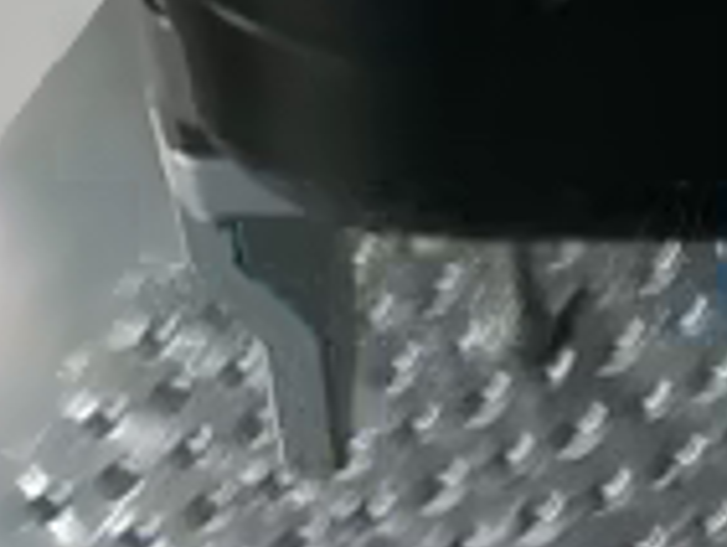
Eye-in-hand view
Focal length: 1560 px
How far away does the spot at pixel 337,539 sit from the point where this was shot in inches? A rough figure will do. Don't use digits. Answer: twelve inches
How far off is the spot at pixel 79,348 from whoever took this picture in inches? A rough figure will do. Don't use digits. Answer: thirteen inches
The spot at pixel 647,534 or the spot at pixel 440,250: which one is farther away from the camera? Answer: the spot at pixel 440,250
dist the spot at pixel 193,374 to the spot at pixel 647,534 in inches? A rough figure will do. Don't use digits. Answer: four inches
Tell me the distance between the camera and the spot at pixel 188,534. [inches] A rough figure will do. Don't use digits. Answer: twelve inches
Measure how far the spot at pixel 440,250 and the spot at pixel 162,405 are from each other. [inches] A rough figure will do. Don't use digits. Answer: three inches
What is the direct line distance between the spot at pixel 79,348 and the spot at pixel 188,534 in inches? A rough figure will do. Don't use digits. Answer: two inches
